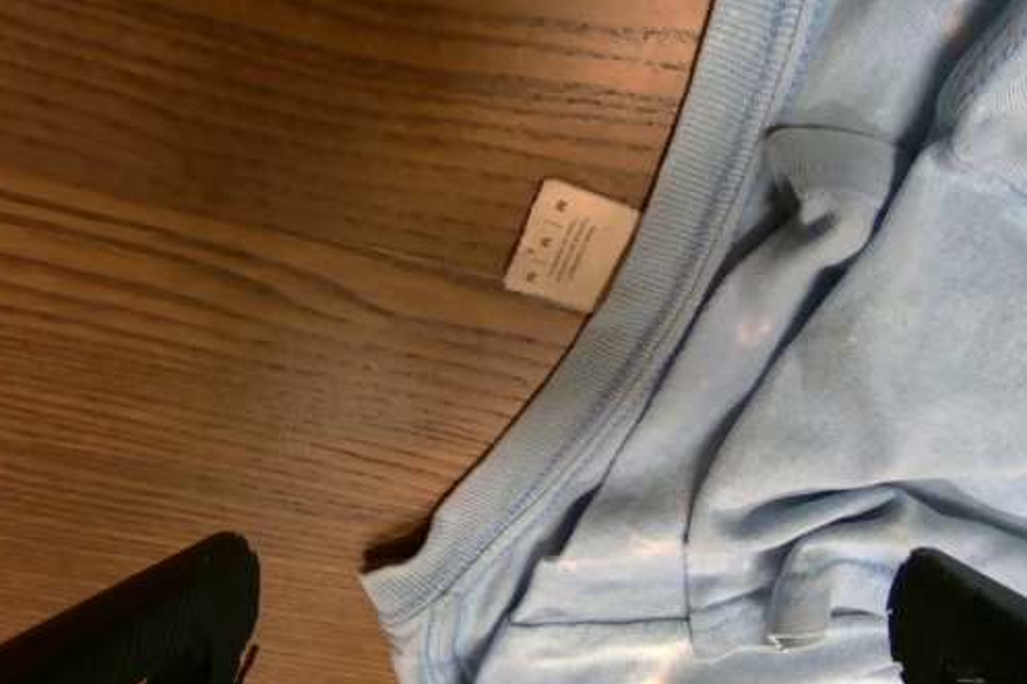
Prompt: Which side of the image is free of the cloth at (899, 362), left or right?
1. right
2. left
Response: 2

Prompt: Which half of the picture would contain the part of the cloth at (899, 362), left or right, after a flip that keeps the top and bottom edges where they are?
1. left
2. right
Response: 1

